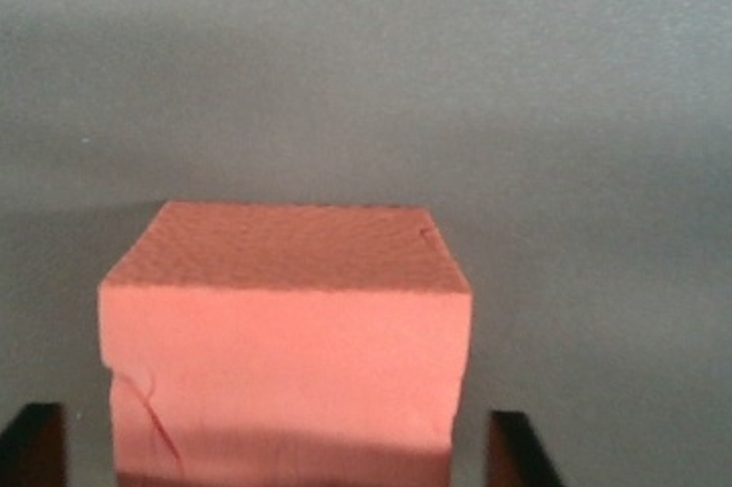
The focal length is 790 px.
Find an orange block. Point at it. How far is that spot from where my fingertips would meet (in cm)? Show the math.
Where the fingertips would meet: at (276, 460), depth ≈ 16.4 cm
Orange block: at (282, 378), depth ≈ 12.1 cm
Forward = object depth − fingertip depth = 12.1 − 16.4 = -4.3 cm
Right of the fingertips ≈ 0.4 cm
Down from the fingertips ≈ -2.9 cm
Total distance = √(forward² + right² + down²) = √((-4.3)² + 0.4² + (-2.9)²) = 5.2 cm
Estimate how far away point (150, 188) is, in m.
0.17
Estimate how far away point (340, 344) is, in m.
0.12
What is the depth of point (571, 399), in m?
0.18
